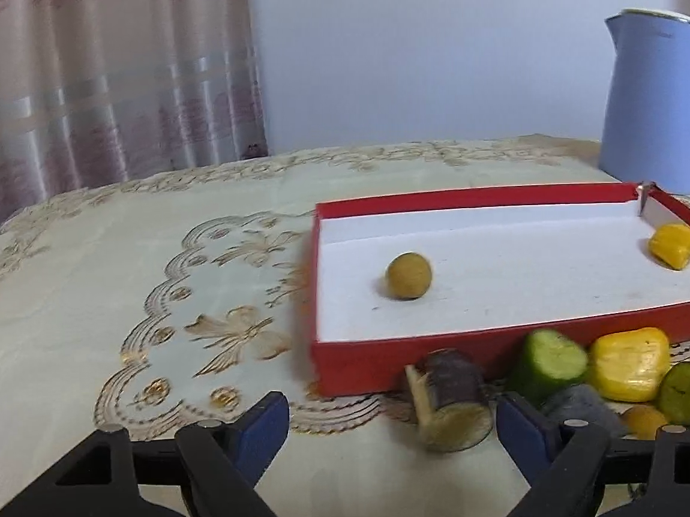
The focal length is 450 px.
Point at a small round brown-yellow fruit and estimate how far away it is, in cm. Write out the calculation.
Position in the image: (408, 273)
Edges: (408, 252), (408, 298)
Apparent size = 298 - 252 = 46 px
Real size ≈ 2.9 cm
Distance from the camera = focal length × real size / apparent size = 450 × 2.9 / 46 = 28.4 cm
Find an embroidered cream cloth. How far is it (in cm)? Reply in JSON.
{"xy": [145, 306], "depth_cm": 29.4}
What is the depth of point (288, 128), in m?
1.277
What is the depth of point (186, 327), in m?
0.273
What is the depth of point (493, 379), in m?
0.221
